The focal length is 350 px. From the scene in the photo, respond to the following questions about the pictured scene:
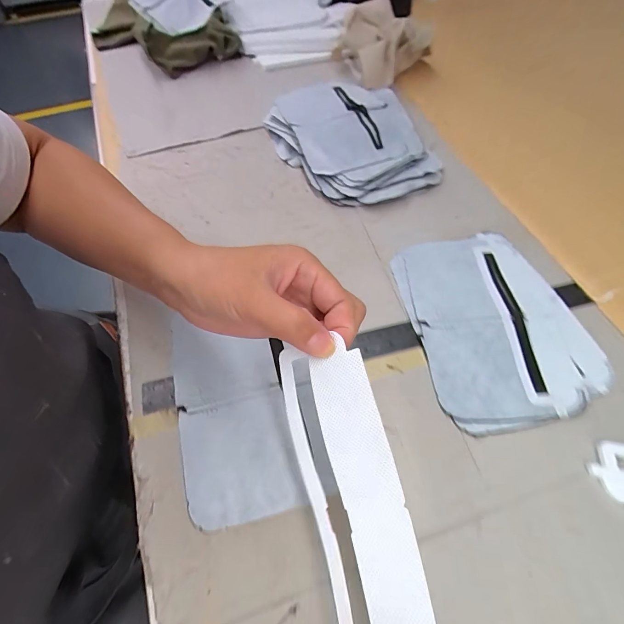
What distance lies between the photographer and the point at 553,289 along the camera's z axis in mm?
365

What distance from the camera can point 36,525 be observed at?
204 mm

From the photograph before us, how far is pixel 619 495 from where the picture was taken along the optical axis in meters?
0.266

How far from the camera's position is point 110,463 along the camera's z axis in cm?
32.2

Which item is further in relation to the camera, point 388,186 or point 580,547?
point 388,186

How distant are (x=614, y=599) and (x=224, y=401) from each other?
31.1cm

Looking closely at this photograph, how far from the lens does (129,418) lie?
0.964 ft

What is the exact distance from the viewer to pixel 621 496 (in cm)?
26.6

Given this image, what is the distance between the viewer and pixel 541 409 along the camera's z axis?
0.300 meters

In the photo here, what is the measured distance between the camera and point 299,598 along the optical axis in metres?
0.235

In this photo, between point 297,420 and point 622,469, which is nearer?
point 297,420

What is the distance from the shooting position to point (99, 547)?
0.311 m

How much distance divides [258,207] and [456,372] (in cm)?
29.2

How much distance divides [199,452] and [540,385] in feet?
0.984

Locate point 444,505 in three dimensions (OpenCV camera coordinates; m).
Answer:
(0.100, 0.146, 0.263)

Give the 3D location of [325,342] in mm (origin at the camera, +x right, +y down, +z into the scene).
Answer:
(7, 17, 189)

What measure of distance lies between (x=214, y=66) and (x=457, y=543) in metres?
0.711

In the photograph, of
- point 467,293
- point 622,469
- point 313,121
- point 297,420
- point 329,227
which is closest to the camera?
point 297,420

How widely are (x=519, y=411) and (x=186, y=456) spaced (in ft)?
0.920

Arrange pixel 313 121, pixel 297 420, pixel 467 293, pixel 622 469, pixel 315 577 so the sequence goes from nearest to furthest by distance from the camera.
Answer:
1. pixel 297 420
2. pixel 315 577
3. pixel 622 469
4. pixel 467 293
5. pixel 313 121

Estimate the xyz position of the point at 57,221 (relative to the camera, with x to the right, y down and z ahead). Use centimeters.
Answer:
(-19.8, -7.1, 27.2)

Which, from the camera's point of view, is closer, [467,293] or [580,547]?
[580,547]

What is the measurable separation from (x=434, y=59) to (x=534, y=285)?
2.110 ft
